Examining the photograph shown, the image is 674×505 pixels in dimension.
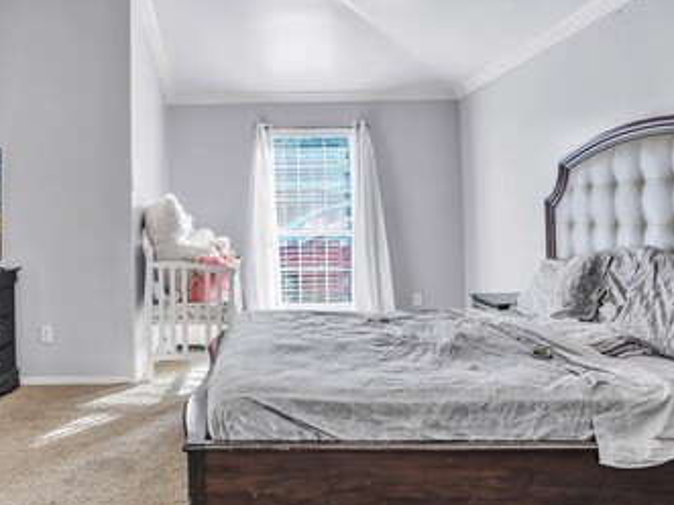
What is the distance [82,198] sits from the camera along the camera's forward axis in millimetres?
3782

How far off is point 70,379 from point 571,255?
309cm

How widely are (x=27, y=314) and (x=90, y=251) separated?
59 cm

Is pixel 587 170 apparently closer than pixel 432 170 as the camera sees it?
Yes

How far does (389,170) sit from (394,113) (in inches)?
21.3

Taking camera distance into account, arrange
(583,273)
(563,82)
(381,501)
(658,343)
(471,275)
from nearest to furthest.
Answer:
1. (381,501)
2. (658,343)
3. (583,273)
4. (563,82)
5. (471,275)

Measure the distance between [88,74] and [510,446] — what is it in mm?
3238

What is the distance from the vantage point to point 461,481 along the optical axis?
2.01 m

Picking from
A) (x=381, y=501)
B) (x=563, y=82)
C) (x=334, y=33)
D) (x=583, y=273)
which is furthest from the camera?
(x=334, y=33)

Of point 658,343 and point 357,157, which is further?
point 357,157

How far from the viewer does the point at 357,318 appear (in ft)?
10.1

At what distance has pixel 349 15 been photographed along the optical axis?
14.5ft

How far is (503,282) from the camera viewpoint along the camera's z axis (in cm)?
480

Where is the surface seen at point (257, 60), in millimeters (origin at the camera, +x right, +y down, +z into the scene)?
(-678, -1631, 5006)

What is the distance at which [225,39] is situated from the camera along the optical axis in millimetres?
4657

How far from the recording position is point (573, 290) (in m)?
3.05

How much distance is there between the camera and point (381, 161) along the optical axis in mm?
5902

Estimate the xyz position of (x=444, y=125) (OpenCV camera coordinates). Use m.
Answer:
(0.97, -1.21, 5.89)

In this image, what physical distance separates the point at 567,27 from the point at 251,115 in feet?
9.88

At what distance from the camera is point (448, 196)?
19.5 feet

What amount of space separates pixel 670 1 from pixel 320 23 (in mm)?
2391

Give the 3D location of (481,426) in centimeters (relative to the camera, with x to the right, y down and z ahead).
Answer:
(41, 51, 203)

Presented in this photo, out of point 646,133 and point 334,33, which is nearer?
point 646,133
